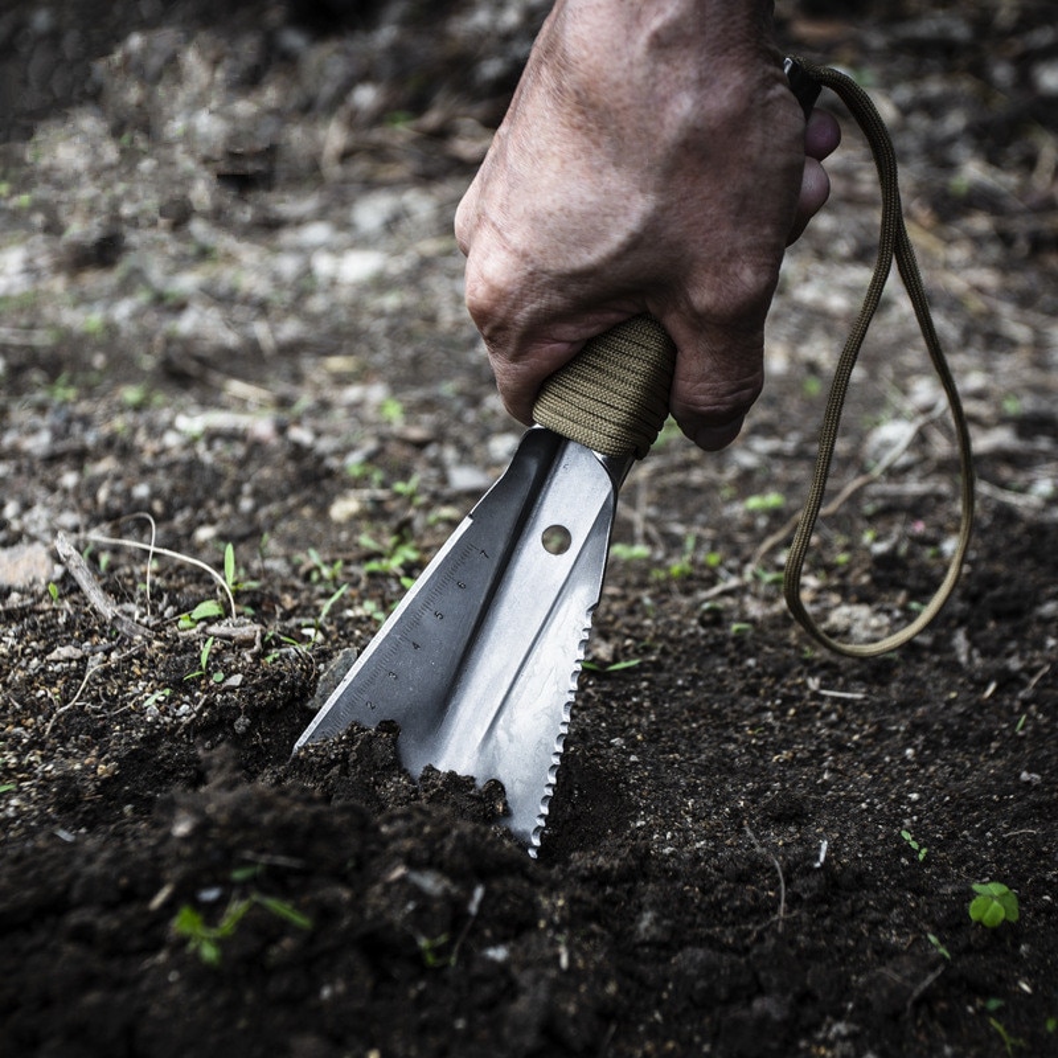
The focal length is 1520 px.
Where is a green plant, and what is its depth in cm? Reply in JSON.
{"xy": [229, 923], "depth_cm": 35.1}
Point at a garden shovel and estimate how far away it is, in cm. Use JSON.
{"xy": [517, 585], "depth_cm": 43.9}
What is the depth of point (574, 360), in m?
0.42
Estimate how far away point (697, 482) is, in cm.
63.7
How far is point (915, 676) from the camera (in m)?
0.52
